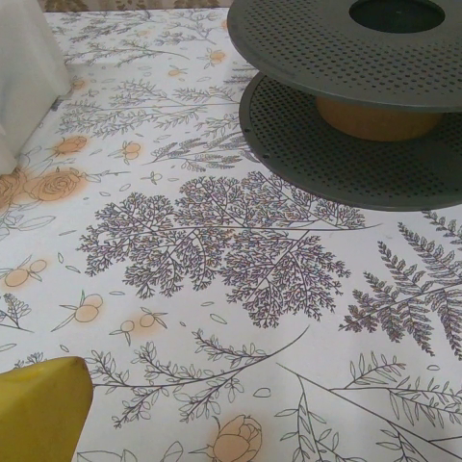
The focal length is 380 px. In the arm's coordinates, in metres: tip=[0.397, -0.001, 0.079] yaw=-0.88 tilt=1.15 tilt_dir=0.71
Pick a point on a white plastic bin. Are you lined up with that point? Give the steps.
White plastic bin: pixel (13, 71)
Where the gripper would land if lowered straight down: (282, 435)
Gap right in the image: about -0.171 m
Gap up in the image: about 0.208 m
Image right, in the arm's axes = (cos(yaw), sin(yaw)) = (cos(-0.88), sin(-0.88)) = (0.637, -0.771)
Image up, in the arm's axes = (-sin(yaw), cos(yaw)) = (0.771, 0.637)
Move = gap right * image right + gap up * image up = -0.171 * (0.637, -0.771) + 0.208 * (0.771, 0.637) = (0.051, 0.264) m
New position = tip + move = (0.397, -0.001) + (0.051, 0.264) = (0.448, 0.263) m
Length of the move = sqrt(0.051^2 + 0.264^2) = 0.269 m
Lined up (within 0.02 m)? 0.269 >= 0.02, so no
